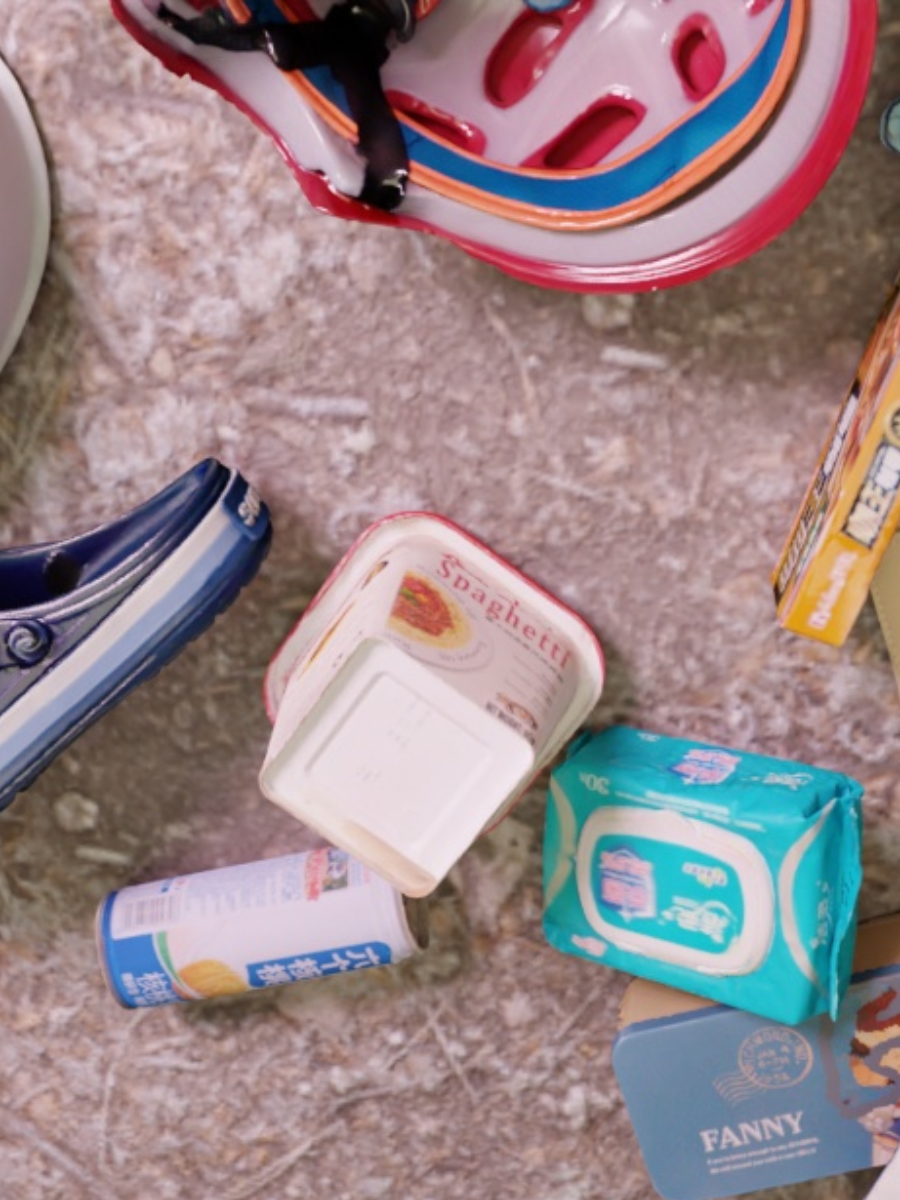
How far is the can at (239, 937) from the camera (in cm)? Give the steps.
Edge pixels: (101, 956), (403, 899)
True span ≈ 13.1 cm
Apparent span = sqrt((403 - 101)^2 + (956 - 899)^2) = 307 px
Focal length ≈ 1790 px
Distance = focal length * true span / apparent span = 1790 * 13.1 / 307 = 76.4 cm
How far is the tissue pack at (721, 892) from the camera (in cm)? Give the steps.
Edge pixels: (542, 845), (856, 911)
True span ≈ 12.6 cm
Apparent span = sqrt((856 - 542)^2 + (911 - 845)^2) = 321 px
Distance = focal length * true span / apparent span = 1790 * 12.6 / 321 = 70.3 cm
